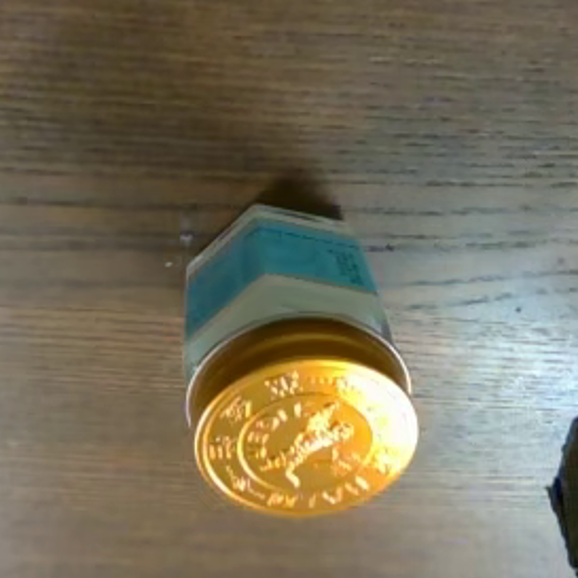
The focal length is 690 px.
Planning a pinch grasp on the container located at x=299, y=407: how wide is it?
A) 36 millimeters
B) 25 millimeters
C) 51 millimeters

A) 36 millimeters

How long is the container located at x=299, y=407, measured along its longest visible side?
A) 94 millimeters
B) 61 millimeters

B) 61 millimeters

Please report the distance between the lens and the container located at x=299, y=407.
A) 200 millimeters
B) 112 millimeters
C) 357 millimeters

B) 112 millimeters

